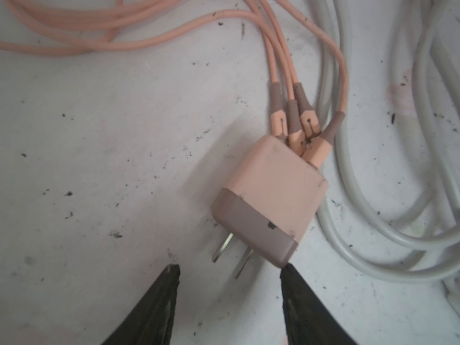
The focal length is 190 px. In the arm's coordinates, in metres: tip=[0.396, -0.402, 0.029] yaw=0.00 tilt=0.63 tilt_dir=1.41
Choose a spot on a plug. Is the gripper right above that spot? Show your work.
Plug: at (266, 203)
Where the gripper would land: (225, 268)
Gap right in the image ≈ 0.015 m
Gap up in the image ≈ 0.034 m
Image right, in the arm's axes = (cos(yaw), sin(yaw)) = (cos(0.00), sin(0.00)) = (1.000, 0.000)
Image up, in the arm's axes = (-sin(yaw), cos(yaw)) = (0.000, 1.000)
Move = gap right × image right + gap up × image up = 0.015 × (1.000, 0.000) + 0.034 × (0.000, 1.000) = (0.015, 0.034) m
Target = tip + move = (0.396, -0.402) + (0.015, 0.034) = (0.411, -0.368) m
Length of the move = √(0.015² + 0.034²) = 0.037 m
Lined up (within 0.02 m)? 0.037 ≥ 0.02, so no
